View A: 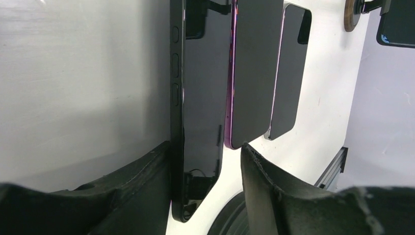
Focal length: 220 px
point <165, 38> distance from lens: 5 in
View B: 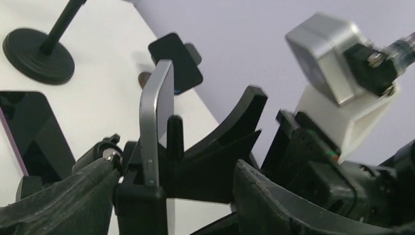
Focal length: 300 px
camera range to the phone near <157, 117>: 5 in
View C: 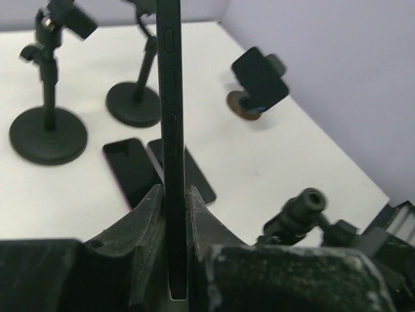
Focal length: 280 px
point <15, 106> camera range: 17 in
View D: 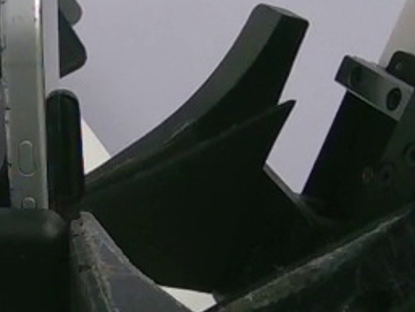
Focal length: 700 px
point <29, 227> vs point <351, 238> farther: point <351, 238>
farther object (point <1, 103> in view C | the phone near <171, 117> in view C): point <1, 103> in view C
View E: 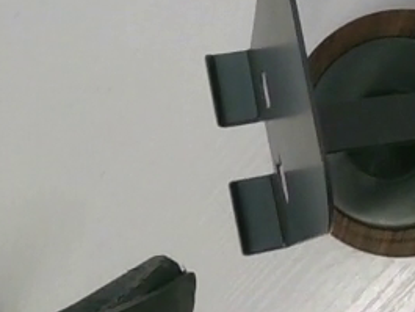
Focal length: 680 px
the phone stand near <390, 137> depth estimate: 8 in
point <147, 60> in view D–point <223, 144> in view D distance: 25 in
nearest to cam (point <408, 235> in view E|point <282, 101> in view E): point <282, 101> in view E
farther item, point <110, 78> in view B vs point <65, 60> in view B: point <110, 78> in view B
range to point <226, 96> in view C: 27 in
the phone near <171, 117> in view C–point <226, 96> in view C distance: 24 in
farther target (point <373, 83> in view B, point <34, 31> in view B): point <34, 31> in view B
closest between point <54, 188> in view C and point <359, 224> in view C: point <54, 188> in view C
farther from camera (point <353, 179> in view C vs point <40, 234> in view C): point <353, 179> in view C
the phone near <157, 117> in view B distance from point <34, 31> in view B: 18 in
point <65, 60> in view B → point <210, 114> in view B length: 17 in
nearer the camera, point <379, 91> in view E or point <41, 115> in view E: point <379, 91> in view E
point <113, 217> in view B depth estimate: 15 in
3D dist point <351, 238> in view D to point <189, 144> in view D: 3 in
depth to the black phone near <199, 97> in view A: 5 in
